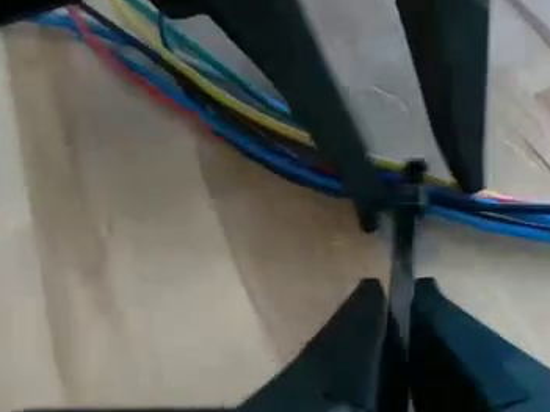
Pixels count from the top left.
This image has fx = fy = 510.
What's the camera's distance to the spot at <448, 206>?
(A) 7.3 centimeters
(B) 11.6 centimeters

(B) 11.6 centimeters

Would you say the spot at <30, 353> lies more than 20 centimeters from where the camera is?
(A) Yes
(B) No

(B) No

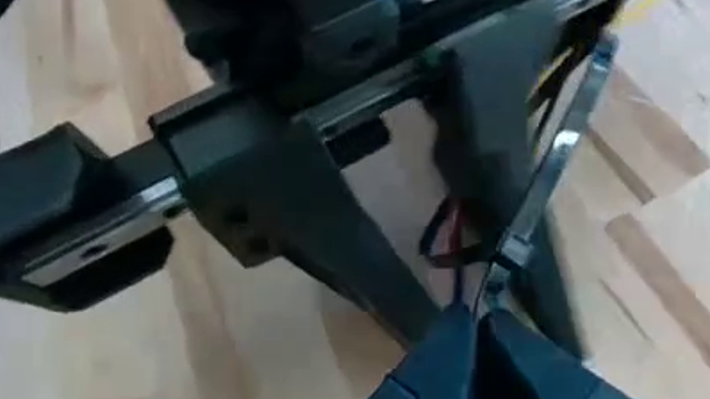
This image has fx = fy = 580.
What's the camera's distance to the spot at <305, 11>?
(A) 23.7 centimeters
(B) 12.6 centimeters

(B) 12.6 centimeters

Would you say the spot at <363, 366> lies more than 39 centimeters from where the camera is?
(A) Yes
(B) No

(B) No

